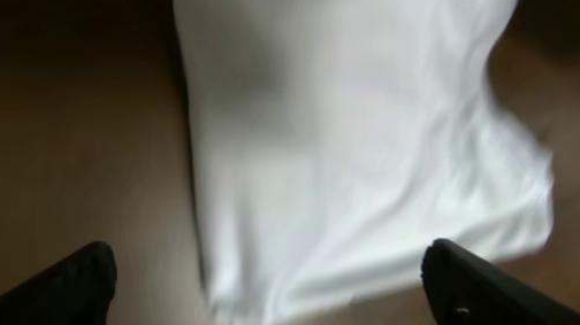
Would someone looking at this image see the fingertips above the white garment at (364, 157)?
no
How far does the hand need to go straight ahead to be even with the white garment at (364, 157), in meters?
0.128 m
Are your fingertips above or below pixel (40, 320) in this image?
above
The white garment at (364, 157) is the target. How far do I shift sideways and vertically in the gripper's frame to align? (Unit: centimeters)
5.8 cm right, then 4.6 cm down
